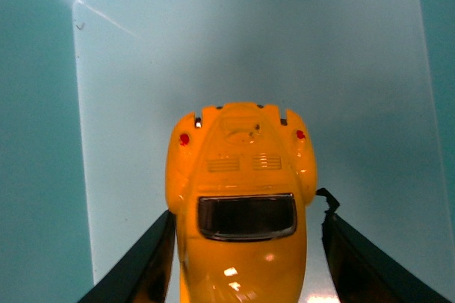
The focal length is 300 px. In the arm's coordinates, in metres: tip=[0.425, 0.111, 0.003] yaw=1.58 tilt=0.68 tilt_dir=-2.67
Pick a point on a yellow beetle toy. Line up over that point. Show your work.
Yellow beetle toy: pixel (240, 212)
Where the gripper would land: (241, 211)
Offset right in the image ≈ 0.006 m
Offset up in the image ≈ 0.003 m
Image right, in the arm's axes = (cos(yaw), sin(yaw)) = (cos(1.58), sin(1.58)) = (-0.009, 1.000)
Image up, in the arm's axes = (-sin(yaw), cos(yaw)) = (-1.000, -0.009)
Move = offset right × image right + offset up × image up = 0.006 × (-0.009, 1.000) + 0.003 × (-1.000, -0.009) = (-0.003, 0.006) m
Goal = tip + move = (0.425, 0.111) + (-0.003, 0.006) = (0.422, 0.117) m
Length of the move = √((-0.003)² + 0.006²) = 0.007 m
Lined up before the move (within 0.02 m)? 0.007 < 0.02, so yes
